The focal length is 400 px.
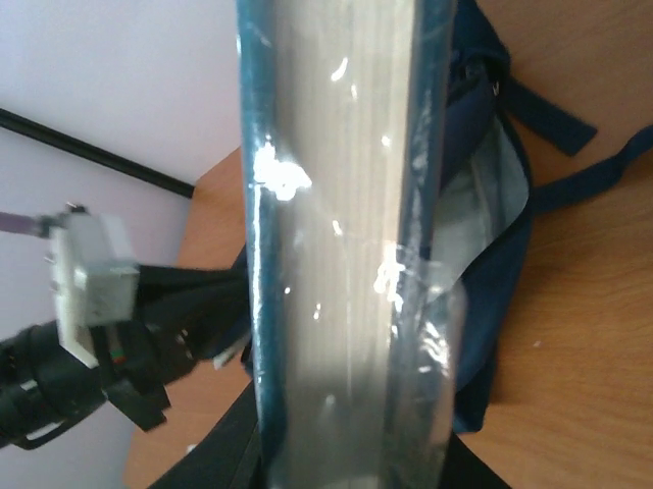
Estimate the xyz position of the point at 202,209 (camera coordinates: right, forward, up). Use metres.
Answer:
(-0.295, 0.945, 0.081)

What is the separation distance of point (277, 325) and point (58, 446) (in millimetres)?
984

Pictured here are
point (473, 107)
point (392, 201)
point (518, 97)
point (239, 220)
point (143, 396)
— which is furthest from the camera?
point (239, 220)

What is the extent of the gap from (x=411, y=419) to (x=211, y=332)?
0.680 ft

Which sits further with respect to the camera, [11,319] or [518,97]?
[11,319]

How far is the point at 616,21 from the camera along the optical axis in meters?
0.316

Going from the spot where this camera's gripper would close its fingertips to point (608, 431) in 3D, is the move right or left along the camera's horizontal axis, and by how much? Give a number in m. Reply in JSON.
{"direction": "right", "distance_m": 0.169}

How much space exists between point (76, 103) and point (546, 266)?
886 millimetres

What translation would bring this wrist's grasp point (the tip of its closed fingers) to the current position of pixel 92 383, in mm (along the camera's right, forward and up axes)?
(-131, 123, -44)

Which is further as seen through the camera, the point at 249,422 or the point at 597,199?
the point at 597,199

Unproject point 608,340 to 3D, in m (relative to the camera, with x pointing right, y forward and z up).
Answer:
(0.180, 0.253, -0.062)

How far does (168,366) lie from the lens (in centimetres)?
22.1

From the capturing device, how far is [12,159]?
0.854 meters

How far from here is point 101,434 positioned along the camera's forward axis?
84.0 cm

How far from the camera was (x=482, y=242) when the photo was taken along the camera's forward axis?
1.041ft

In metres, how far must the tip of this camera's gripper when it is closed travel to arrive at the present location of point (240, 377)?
0.523

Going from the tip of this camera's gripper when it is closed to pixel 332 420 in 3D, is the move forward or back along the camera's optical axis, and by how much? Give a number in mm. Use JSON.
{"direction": "back", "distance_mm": 33}

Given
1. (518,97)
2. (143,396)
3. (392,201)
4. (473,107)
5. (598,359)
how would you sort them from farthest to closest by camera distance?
(518,97) > (473,107) > (598,359) > (143,396) > (392,201)

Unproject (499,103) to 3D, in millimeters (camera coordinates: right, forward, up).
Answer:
(153, 353, 125)

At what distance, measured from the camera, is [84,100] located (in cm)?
78.5

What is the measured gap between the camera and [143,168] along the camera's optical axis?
3.318ft

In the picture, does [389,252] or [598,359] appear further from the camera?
[598,359]

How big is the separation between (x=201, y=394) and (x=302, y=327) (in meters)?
0.668

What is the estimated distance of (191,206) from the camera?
1023 mm

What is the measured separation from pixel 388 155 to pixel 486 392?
0.289 meters

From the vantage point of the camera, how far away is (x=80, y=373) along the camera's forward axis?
8.54 inches

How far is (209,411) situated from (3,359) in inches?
17.71
